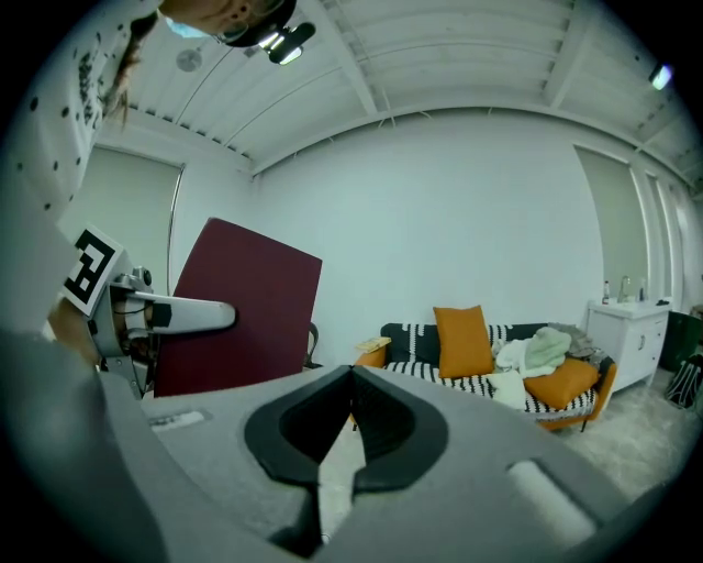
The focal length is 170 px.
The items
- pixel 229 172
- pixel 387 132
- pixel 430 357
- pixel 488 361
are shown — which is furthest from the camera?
pixel 229 172

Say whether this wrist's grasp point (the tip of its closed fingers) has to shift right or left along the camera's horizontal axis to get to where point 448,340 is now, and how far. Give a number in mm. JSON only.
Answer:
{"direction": "right", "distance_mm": 635}

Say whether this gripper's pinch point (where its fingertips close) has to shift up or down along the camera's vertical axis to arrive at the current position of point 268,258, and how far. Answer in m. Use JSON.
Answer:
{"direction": "up", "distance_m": 0.083}

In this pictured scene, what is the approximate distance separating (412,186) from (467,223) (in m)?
0.562

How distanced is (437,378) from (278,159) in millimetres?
2872

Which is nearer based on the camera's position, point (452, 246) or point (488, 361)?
point (488, 361)

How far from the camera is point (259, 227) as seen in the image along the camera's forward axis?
207.5cm

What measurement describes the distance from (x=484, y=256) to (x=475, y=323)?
20.56 inches

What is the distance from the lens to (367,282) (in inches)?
58.33

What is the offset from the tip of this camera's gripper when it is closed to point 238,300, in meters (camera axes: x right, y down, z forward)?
(-0.122, -0.033, 0.059)

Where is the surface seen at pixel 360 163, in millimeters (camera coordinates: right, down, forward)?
(75, -1212, 1475)

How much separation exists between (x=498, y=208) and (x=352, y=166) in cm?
140.5

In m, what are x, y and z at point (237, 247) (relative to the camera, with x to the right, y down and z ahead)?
(-0.133, -0.040, 0.167)

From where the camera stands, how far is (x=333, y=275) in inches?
63.70

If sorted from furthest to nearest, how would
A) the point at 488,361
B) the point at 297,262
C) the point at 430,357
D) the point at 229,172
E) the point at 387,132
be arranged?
1. the point at 229,172
2. the point at 387,132
3. the point at 430,357
4. the point at 488,361
5. the point at 297,262

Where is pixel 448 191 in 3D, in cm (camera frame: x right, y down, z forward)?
(78.9, -75.5, 117.0)

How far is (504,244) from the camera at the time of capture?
3.313 ft

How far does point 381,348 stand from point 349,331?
0.436 metres

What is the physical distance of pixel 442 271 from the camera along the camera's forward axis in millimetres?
1226

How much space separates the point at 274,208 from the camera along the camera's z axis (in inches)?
76.89

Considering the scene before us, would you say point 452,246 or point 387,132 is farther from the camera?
point 387,132

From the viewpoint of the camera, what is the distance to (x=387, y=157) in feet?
4.484

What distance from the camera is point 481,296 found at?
1.100m

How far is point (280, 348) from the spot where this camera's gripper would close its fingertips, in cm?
12.1

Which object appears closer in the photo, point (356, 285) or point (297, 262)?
point (297, 262)

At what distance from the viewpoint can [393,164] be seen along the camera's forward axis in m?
1.347

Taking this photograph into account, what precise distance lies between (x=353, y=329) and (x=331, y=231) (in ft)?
3.226
